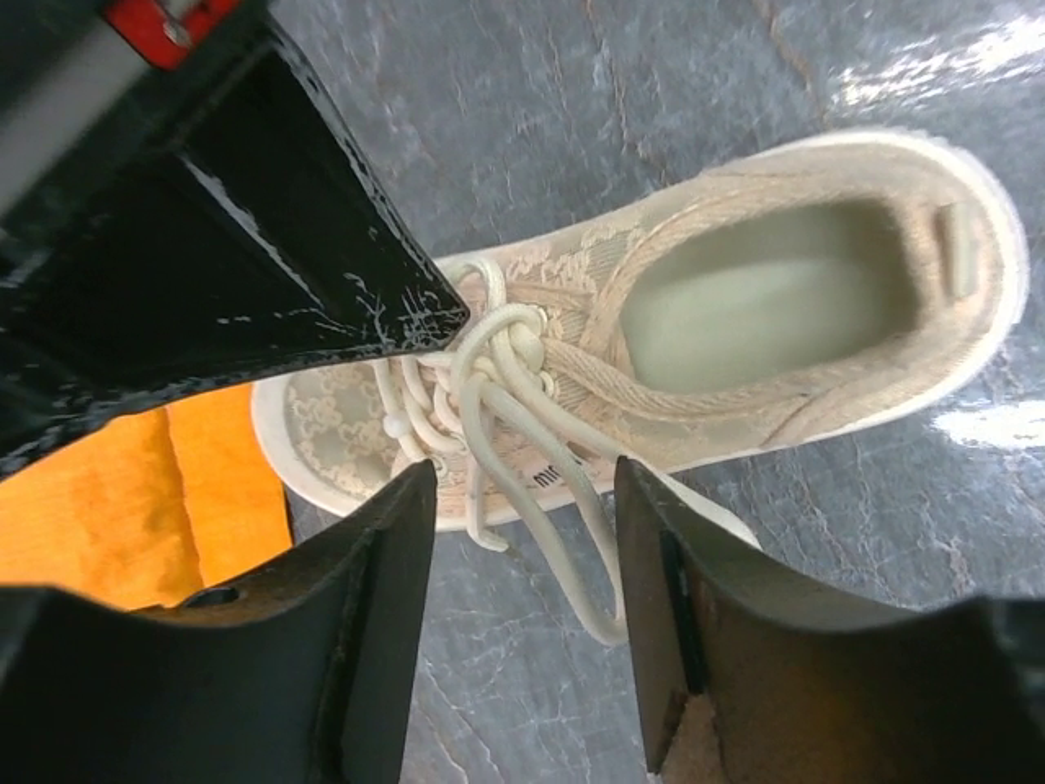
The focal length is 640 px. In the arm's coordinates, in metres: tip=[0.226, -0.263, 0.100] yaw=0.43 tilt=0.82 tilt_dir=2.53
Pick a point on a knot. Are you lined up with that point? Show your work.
Knot: at (510, 347)
Going straight down, the gripper lands at: (550, 459)
Gap right in the picture ≈ -0.007 m
Gap up in the picture ≈ 0.028 m
Picture right, in the arm's axes = (cos(yaw), sin(yaw)) = (cos(0.43), sin(0.43)) = (0.909, 0.417)
Picture up, in the arm's axes = (-sin(yaw), cos(yaw)) = (-0.417, 0.909)
Move = gap right * picture right + gap up * picture up = -0.007 * (0.909, 0.417) + 0.028 * (-0.417, 0.909) = (-0.018, 0.023) m
New position = tip + move = (0.226, -0.263) + (-0.018, 0.023) = (0.208, -0.240) m
Distance to move = sqrt((-0.018)^2 + 0.023^2) = 0.029 m
Lined up (within 0.02 m)? 0.029 >= 0.02, so no
